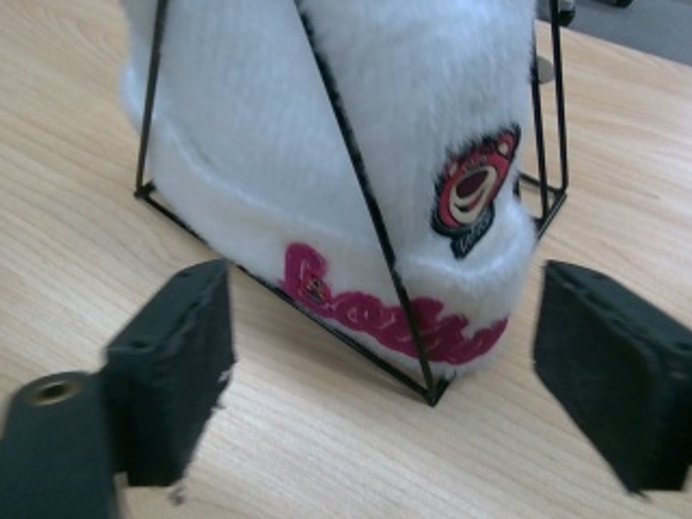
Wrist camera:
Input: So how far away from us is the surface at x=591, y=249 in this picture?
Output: Looks like 10.3 in.
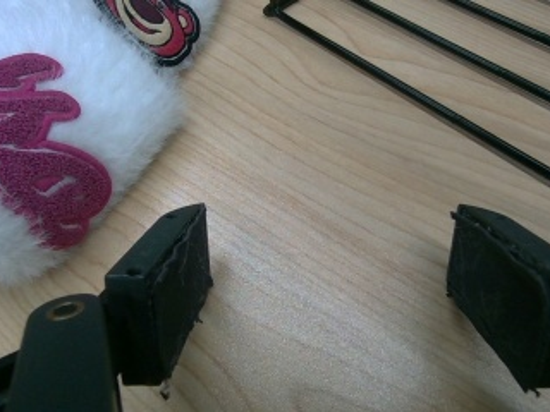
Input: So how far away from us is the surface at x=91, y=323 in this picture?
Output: Looks like 2.4 in.
